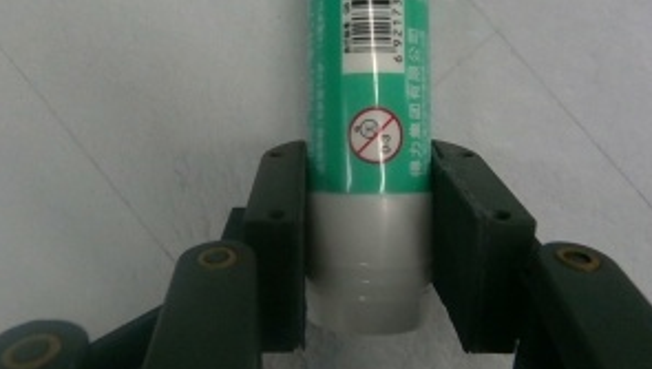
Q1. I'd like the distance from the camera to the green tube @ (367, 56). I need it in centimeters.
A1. approximately 7.7 cm

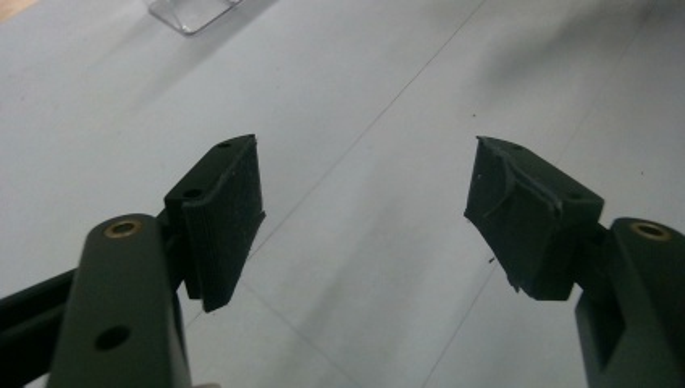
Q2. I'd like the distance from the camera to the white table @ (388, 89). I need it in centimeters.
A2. approximately 20.6 cm

